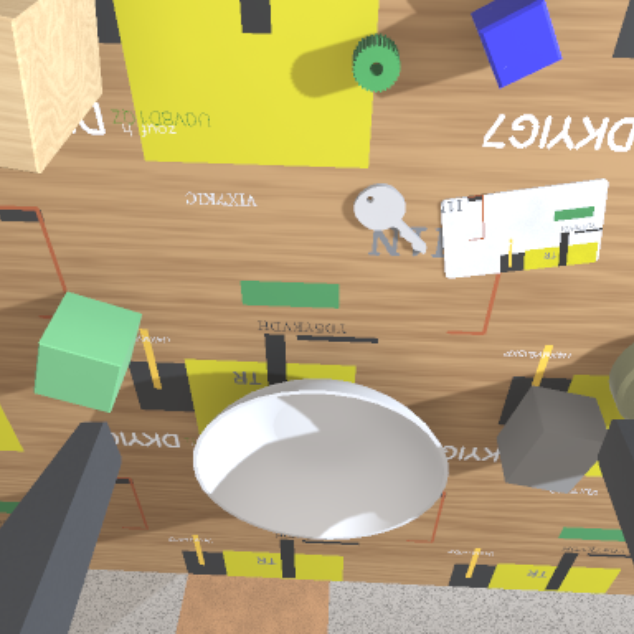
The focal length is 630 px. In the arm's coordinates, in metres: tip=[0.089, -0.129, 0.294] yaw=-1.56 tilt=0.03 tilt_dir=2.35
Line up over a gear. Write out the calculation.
Gear: pixel (380, 71)
Going straight down, the gripper lands at: (359, 54)
Error right in the picture ≈ 0.009 m
Error up in the picture ≈ -0.009 m
Picture right, in the arm's axes = (cos(yaw), sin(yaw)) = (cos(-1.56), sin(-1.56)) = (0.011, -1.000)
Picture up, in the arm's axes = (-sin(yaw), cos(yaw)) = (1.000, 0.011)
Move = error right · picture right + error up · picture up = 0.009 · (0.011, -1.000) + (-0.009) · (1.000, 0.011) = (-0.009, -0.009) m
Target = tip + move = (0.089, -0.129) + (-0.009, -0.009) = (0.080, -0.138) m
Length of the move = √((-0.009)² + (-0.009)²) = 0.013 m
Lined up to begin with (within 0.02 m)? 0.013 < 0.02, so yes
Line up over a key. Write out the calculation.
Key: pixel (385, 212)
Going straight down, the gripper lands at: (359, 54)
Error right in the picture ≈ 0.013 m
Error up in the picture ≈ -0.087 m
Picture right, in the arm's axes = (cos(yaw), sin(yaw)) = (cos(-1.56), sin(-1.56)) = (0.011, -1.000)
Picture up, in the arm's axes = (-sin(yaw), cos(yaw)) = (1.000, 0.011)
Move = error right · picture right + error up · picture up = 0.013 · (0.011, -1.000) + (-0.087) · (1.000, 0.011) = (-0.087, -0.014) m
Target = tip + move = (0.089, -0.129) + (-0.087, -0.014) = (0.002, -0.143) m
Length of the move = √((-0.087)² + (-0.014)²) = 0.088 m
Lined up to begin with (within 0.02 m)? 0.088 ≥ 0.02, so no
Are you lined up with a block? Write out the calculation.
Block: pixel (515, 38)
Going straight down, the gripper lands at: (359, 54)
Error right in the picture ≈ 0.063 m
Error up in the picture ≈ 0.009 m
Picture right, in the arm's axes = (cos(yaw), sin(yaw)) = (cos(-1.56), sin(-1.56)) = (0.011, -1.000)
Picture up, in the arm's axes = (-sin(yaw), cos(yaw)) = (1.000, 0.011)
Move = error right · picture right + error up · picture up = 0.063 · (0.011, -1.000) + 0.009 · (1.000, 0.011) = (0.010, -0.063) m
Target = tip + move = (0.089, -0.129) + (0.010, -0.063) = (0.099, -0.192) m
Length of the move = √(0.010² + (-0.063)²) = 0.064 m
Lined up (within 0.02 m)? 0.064 ≥ 0.02, so no
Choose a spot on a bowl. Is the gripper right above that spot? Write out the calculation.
Bowl: pixel (321, 461)
Going straight down, the gripper lands at: (359, 54)
Error right in the picture ≈ -0.032 m
Error up in the picture ≈ -0.315 m
Picture right, in the arm's axes = (cos(yaw), sin(yaw)) = (cos(-1.56), sin(-1.56)) = (0.011, -1.000)
Picture up, in the arm's axes = (-sin(yaw), cos(yaw)) = (1.000, 0.011)
Move = error right · picture right + error up · picture up = -0.032 · (0.011, -1.000) + (-0.315) · (1.000, 0.011) = (-0.315, 0.029) m
Target = tip + move = (0.089, -0.129) + (-0.315, 0.029) = (-0.226, -0.100) m
Length of the move = √((-0.315)² + 0.029²) = 0.316 m
Lined up (within 0.02 m)? 0.316 ≥ 0.02, so no
